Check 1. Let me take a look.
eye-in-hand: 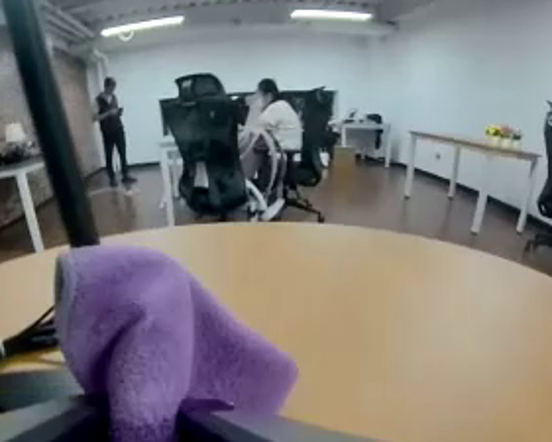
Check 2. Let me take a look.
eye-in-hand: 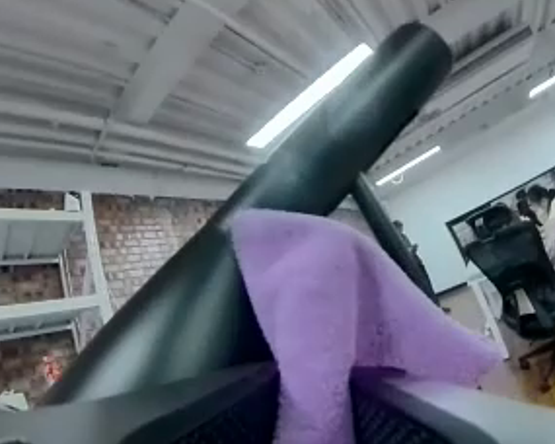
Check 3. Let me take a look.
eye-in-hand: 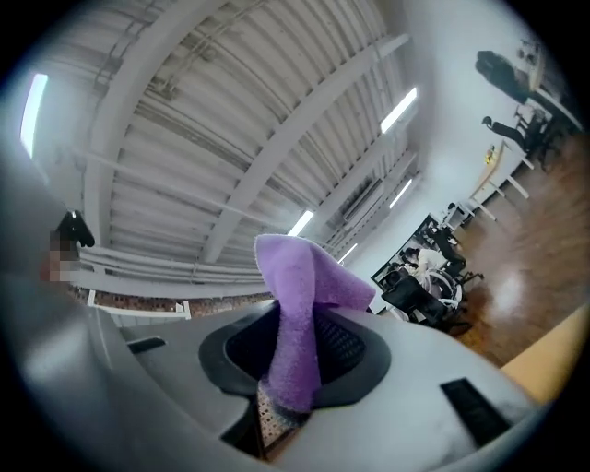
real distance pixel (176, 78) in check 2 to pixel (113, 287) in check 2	1.46 metres.
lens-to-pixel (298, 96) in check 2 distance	1.92 metres.
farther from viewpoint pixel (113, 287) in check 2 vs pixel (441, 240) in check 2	Pixel (441, 240) in check 2.
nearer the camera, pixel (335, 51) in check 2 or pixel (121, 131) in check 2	Pixel (121, 131) in check 2.
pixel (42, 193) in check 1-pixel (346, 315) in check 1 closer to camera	Pixel (346, 315) in check 1.
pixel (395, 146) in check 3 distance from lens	2.78 metres.
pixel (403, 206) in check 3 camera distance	3.96 metres.
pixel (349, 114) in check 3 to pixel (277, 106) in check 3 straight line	1.25 metres.
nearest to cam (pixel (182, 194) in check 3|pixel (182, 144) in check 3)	Pixel (182, 144) in check 3.
